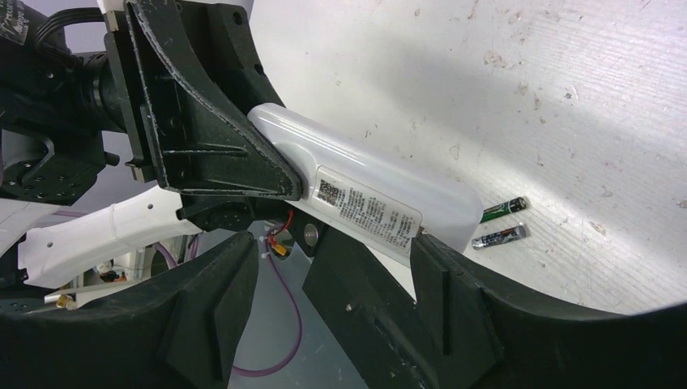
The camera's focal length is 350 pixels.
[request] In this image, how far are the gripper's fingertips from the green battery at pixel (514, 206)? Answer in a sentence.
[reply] The distance separating the green battery at pixel (514, 206) from the fingertips is 18.1 cm.
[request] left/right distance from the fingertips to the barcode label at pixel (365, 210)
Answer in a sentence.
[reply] The lateral move that lines the hand up with the barcode label at pixel (365, 210) is 1.5 cm to the right.
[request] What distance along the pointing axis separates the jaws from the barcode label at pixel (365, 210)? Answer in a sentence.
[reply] The gripper's remaining advance to be level with the barcode label at pixel (365, 210) is 1.9 cm.
